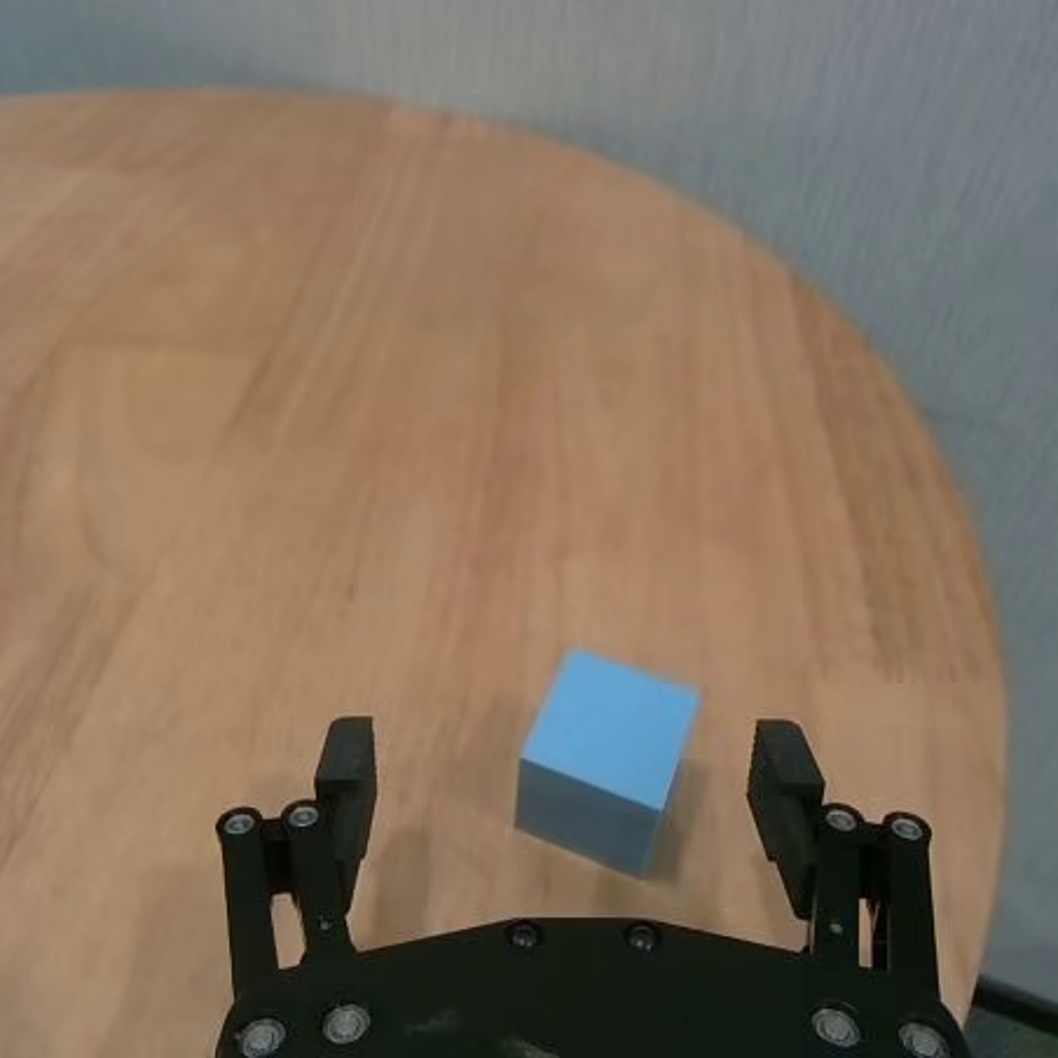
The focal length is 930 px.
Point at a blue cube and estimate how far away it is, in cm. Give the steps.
Position in the image: (600, 764)
Opposite edges: (573, 849), (634, 667)
Size in the image = sqrt((634 - 573)^2 + (849 - 667)^2) = 192 px
Actual size ≈ 4.1 cm
Depth = focal length * actual size / size in the image = 930 * 4.1 / 192 = 19.9 cm
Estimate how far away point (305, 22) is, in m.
0.488
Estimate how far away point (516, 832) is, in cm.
20.3
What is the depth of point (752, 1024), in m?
0.100
